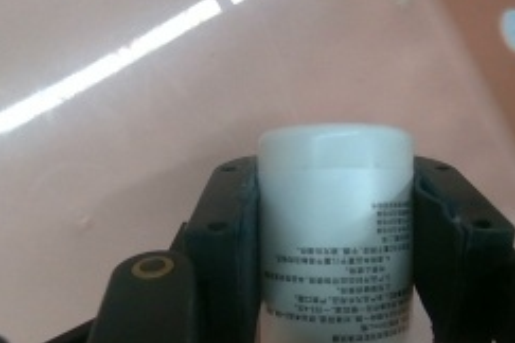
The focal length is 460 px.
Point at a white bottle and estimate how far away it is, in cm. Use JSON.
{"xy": [333, 166], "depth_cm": 7.8}
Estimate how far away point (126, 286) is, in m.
0.067
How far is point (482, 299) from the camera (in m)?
0.075
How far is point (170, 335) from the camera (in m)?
0.058
